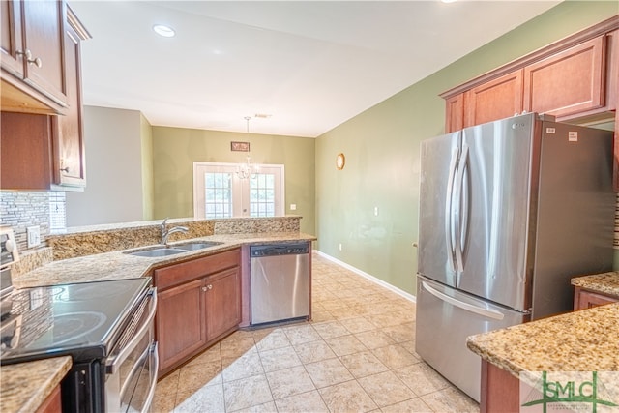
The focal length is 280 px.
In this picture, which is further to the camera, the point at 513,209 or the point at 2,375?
the point at 513,209

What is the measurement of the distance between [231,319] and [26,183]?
1.85 m

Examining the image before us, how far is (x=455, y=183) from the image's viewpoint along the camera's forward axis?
1857 millimetres

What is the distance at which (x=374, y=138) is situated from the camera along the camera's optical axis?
14.2ft

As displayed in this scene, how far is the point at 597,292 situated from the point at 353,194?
3.65 m

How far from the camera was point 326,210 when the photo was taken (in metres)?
6.17

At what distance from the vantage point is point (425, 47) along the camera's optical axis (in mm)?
2596

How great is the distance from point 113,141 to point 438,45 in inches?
179

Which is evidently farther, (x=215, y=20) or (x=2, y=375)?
(x=215, y=20)

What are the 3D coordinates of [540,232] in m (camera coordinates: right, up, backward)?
(1.25, -0.14, -1.53)

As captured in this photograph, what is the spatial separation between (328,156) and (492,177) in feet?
14.7

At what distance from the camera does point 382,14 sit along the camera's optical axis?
2102mm

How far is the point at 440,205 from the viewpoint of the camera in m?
2.01

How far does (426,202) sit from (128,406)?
208 cm

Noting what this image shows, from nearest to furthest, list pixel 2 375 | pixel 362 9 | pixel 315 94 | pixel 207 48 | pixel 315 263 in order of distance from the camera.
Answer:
pixel 2 375 < pixel 362 9 < pixel 207 48 < pixel 315 94 < pixel 315 263

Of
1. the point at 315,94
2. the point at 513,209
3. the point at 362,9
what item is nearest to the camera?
the point at 513,209

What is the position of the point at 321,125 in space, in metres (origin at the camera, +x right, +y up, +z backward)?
(0.23, 1.57, -5.46)

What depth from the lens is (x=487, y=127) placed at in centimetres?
168

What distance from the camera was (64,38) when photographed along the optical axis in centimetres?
136

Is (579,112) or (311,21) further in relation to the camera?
(311,21)

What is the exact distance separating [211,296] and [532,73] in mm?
2876

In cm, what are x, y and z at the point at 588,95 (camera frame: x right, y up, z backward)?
(159, 63, -161)

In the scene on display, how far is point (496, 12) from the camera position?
2.09m
